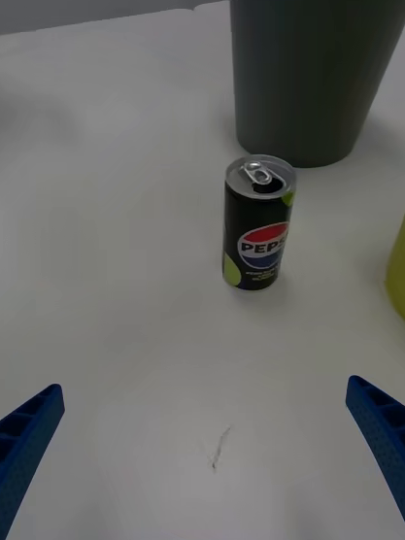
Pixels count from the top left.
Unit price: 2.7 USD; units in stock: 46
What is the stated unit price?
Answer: The stated unit price is 2.7 USD.
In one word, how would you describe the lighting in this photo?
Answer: Dim
Which has the larger distance to the camera, the gray bin near (314, 61) or the can near (258, 225)?
Answer: The gray bin.
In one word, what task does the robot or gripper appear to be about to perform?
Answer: Grasping
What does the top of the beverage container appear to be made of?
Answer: The top of the beverage container appears to be made of metal.
